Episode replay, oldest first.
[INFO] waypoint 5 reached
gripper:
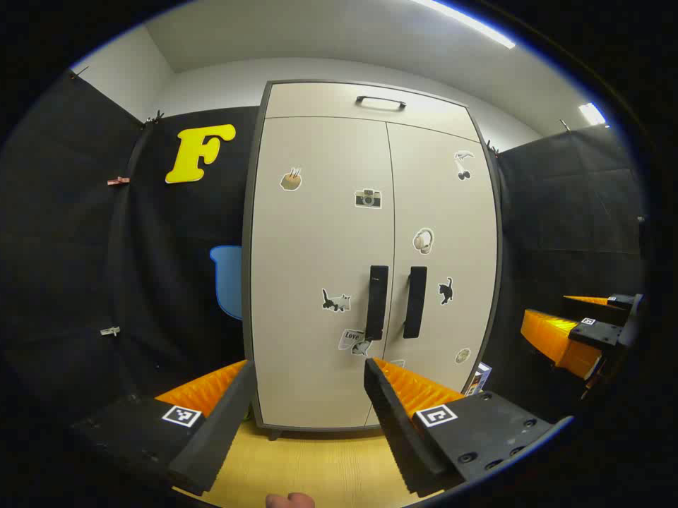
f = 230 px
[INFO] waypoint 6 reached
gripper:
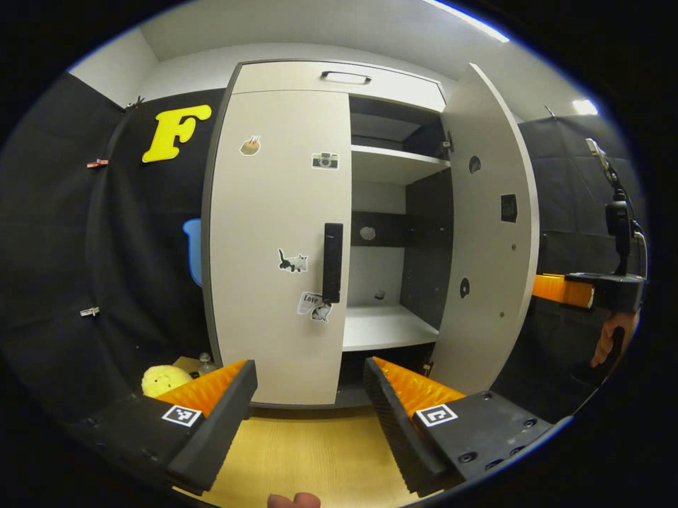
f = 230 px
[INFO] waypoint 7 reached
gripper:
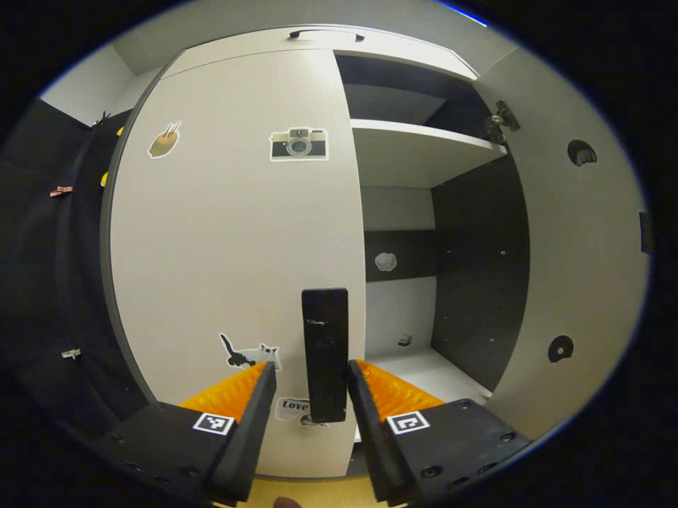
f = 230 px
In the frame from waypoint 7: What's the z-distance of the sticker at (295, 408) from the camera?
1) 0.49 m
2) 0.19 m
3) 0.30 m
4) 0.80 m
2
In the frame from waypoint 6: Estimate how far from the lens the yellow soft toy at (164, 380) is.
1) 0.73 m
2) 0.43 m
2
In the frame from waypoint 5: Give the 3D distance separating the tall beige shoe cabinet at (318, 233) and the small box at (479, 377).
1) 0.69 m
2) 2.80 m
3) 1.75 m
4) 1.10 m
1
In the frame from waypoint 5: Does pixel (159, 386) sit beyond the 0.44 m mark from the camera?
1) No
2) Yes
2
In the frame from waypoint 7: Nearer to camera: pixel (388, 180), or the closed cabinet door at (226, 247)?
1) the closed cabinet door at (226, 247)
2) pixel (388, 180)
1
